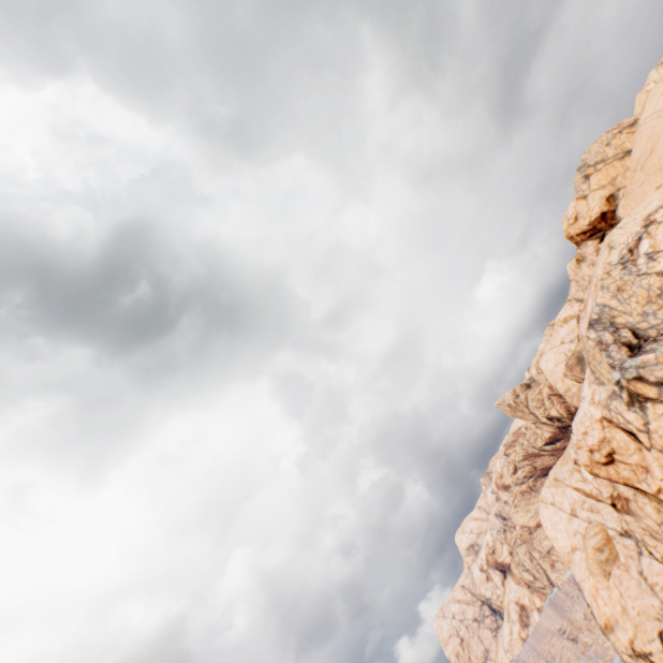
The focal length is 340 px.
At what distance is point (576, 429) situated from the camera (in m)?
26.5

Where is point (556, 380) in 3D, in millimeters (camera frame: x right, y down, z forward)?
(32539, 6757, 45723)

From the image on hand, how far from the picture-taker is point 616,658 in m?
52.3

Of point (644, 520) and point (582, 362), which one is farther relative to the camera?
point (582, 362)

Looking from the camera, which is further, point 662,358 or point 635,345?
point 635,345

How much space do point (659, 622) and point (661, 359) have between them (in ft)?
112

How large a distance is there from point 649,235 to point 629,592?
39.3m

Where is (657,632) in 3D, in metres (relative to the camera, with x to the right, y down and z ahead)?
(34.46, 30.77, 33.32)

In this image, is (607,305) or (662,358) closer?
(662,358)

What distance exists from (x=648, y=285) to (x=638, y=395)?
6.91 meters

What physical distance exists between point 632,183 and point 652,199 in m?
12.0

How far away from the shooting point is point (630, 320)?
21.7m

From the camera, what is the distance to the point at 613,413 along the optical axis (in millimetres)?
23195

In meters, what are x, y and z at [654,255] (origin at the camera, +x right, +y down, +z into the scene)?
(20.45, -4.59, 20.07)

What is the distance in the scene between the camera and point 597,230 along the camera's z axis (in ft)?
132

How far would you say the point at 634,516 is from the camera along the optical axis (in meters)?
26.7

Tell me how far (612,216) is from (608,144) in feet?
29.8

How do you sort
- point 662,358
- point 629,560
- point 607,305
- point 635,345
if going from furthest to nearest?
1. point 629,560
2. point 607,305
3. point 635,345
4. point 662,358

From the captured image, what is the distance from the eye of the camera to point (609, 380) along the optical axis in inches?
912

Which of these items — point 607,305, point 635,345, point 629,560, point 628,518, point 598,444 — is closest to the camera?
point 635,345

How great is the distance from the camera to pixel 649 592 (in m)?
33.4

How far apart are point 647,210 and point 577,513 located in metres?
37.0

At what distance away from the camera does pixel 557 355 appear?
48.0 m
